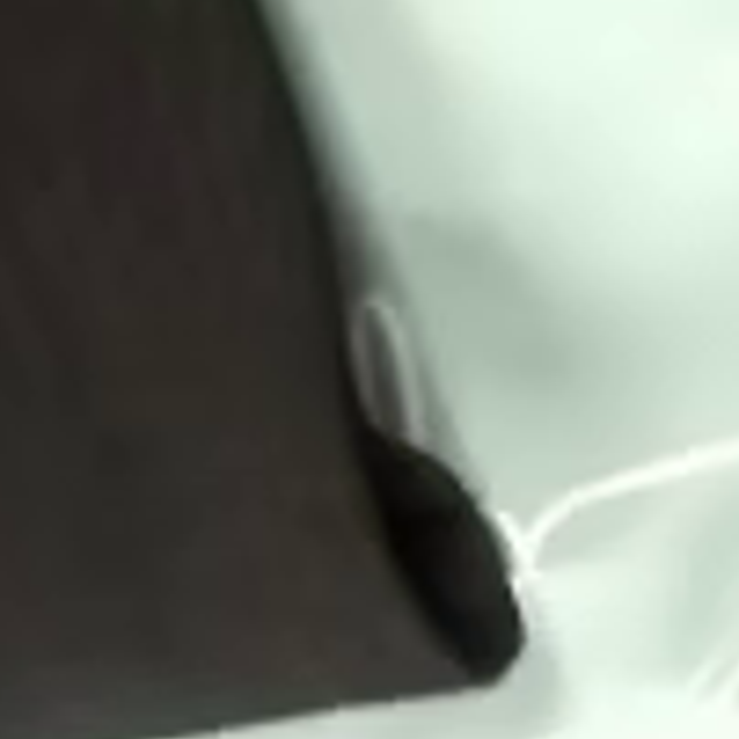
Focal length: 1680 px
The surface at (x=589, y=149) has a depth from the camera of 17.1 cm.
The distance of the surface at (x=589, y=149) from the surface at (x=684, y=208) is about 1.1 cm.
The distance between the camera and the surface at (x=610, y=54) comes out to 16.7 cm.
